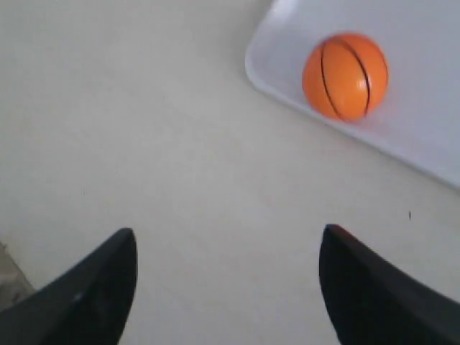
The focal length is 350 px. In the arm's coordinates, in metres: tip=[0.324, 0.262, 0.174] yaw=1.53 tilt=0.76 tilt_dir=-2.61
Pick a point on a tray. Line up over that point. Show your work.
Tray: at (424, 116)
Spot straight below the gripper: (327, 253)
Offset right in the picture ≈ 0.075 m
Offset up in the picture ≈ 0.099 m
Picture right, in the arm's axes = (cos(yaw), sin(yaw)) = (cos(1.53), sin(1.53)) = (0.041, 0.999)
Picture up, in the arm's axes = (-sin(yaw), cos(yaw)) = (-0.999, 0.041)
Move = offset right × picture right + offset up × picture up = 0.075 × (0.041, 0.999) + 0.099 × (-0.999, 0.041) = (-0.096, 0.079) m
New position = tip + move = (0.324, 0.262) + (-0.096, 0.079) = (0.228, 0.341) m
Distance to move = √((-0.096)² + 0.079²) = 0.124 m
Lined up already (within 0.02 m)? 0.124 ≥ 0.02, so no
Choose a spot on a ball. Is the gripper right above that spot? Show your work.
Ball: at (345, 76)
Spot straight below the gripper: (327, 253)
Offset right in the picture ≈ 0.028 m
Offset up in the picture ≈ 0.114 m
Picture right, in the arm's axes = (cos(yaw), sin(yaw)) = (cos(1.53), sin(1.53)) = (0.041, 0.999)
Picture up, in the arm's axes = (-sin(yaw), cos(yaw)) = (-0.999, 0.041)
Move = offset right × picture right + offset up × picture up = 0.028 × (0.041, 0.999) + 0.114 × (-0.999, 0.041) = (-0.113, 0.033) m
New position = tip + move = (0.324, 0.262) + (-0.113, 0.033) = (0.211, 0.295) m
Distance to move = √((-0.113)² + 0.033²) = 0.118 m
Lined up (within 0.02 m)? 0.118 ≥ 0.02, so no
